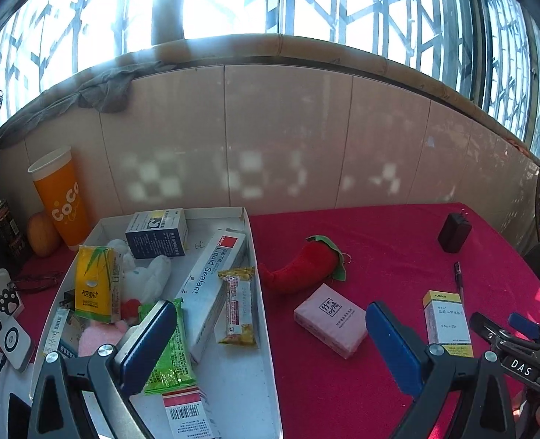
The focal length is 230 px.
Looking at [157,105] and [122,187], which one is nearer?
[157,105]

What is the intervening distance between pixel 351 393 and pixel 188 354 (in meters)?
0.15

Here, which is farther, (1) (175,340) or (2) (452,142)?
(2) (452,142)

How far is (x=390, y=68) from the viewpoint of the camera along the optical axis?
32.4 cm

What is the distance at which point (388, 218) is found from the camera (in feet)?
1.32

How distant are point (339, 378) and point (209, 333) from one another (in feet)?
0.45

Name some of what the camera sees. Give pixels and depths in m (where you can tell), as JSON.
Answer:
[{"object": "power bank", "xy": [14, 341]}, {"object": "dark can", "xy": [4, 225]}, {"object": "tiled wall", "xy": [292, 133], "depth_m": 0.334}, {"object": "yellow-and-white medicine box", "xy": [447, 322], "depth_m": 0.185}, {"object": "black charger", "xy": [454, 232], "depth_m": 0.294}, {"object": "red plush chili", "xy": [303, 266], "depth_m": 0.252}]

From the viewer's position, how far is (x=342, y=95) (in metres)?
0.31

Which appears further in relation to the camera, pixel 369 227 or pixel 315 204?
pixel 315 204

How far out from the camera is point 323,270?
25.8cm

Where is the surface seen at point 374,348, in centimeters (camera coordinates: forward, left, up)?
(19.5, -11.2, -13.5)

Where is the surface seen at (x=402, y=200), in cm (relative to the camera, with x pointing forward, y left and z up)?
(45.1, -30.0, 4.8)

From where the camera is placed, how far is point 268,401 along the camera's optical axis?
152mm

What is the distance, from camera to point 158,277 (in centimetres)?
23.1

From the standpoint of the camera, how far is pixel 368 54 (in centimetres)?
30.7

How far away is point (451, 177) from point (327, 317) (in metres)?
0.53

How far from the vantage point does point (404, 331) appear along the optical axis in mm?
73

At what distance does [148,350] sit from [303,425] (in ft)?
0.52
